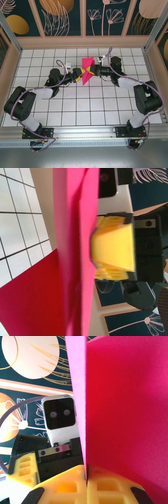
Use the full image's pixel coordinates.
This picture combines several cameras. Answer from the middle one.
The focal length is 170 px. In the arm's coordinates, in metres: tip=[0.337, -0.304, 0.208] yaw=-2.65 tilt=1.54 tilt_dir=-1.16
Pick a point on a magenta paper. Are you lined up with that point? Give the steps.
Magenta paper: pixel (72, 191)
Going straight down, the gripper lands at: (74, 294)
Error right in the picture ≈ -0.047 m
Error up in the picture ≈ 0.020 m
Picture right, in the arm's axes = (cos(yaw), sin(yaw)) = (cos(-2.65), sin(-2.65)) = (-0.882, -0.472)
Picture up, in the arm's axes = (-sin(yaw), cos(yaw)) = (0.472, -0.882)
Move = error right × picture right + error up × picture up = -0.047 × (-0.882, -0.472) + 0.020 × (0.472, -0.882) = (0.051, 0.005) m
New position = tip + move = (0.337, -0.304) + (0.051, 0.005) = (0.388, -0.299) m
Distance to move = √(0.051² + 0.005²) = 0.051 m
Lined up (within 0.02 m)? 0.051 ≥ 0.02, so no
